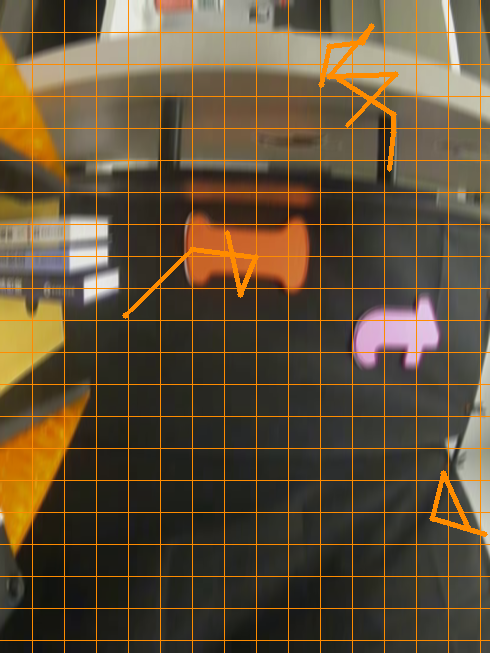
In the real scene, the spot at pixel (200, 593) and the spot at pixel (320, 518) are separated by 14.5 inches, point to point.
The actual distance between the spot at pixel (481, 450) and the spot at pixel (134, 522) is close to 55.0 inches.
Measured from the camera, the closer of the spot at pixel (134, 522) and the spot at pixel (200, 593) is the spot at pixel (200, 593).
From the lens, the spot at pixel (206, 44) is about 3.4 inches away.
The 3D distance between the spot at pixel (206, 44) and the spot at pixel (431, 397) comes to 42.0 inches.
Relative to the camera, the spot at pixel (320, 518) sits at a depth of 32.7 inches.
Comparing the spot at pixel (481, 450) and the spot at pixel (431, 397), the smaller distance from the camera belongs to the spot at pixel (431, 397).
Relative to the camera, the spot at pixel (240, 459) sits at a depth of 37.4 inches.
